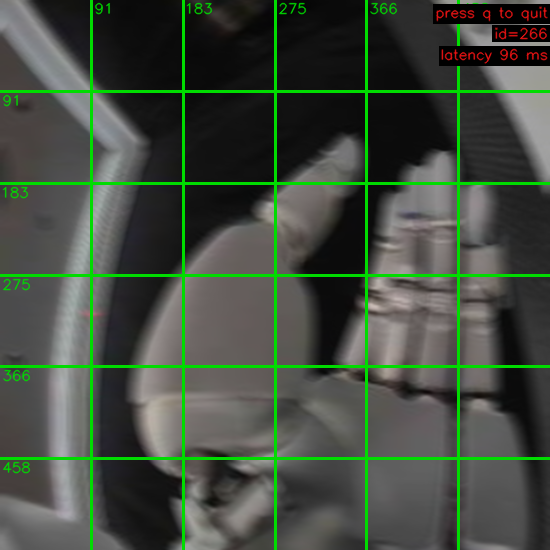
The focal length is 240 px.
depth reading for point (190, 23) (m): 1.047
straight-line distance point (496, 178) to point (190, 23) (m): 1.625
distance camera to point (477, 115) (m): 0.168
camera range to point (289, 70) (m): 0.979
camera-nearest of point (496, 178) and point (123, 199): point (496, 178)
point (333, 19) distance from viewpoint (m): 0.879
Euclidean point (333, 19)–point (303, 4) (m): 0.219
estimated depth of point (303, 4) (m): 0.931
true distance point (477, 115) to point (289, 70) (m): 1.065
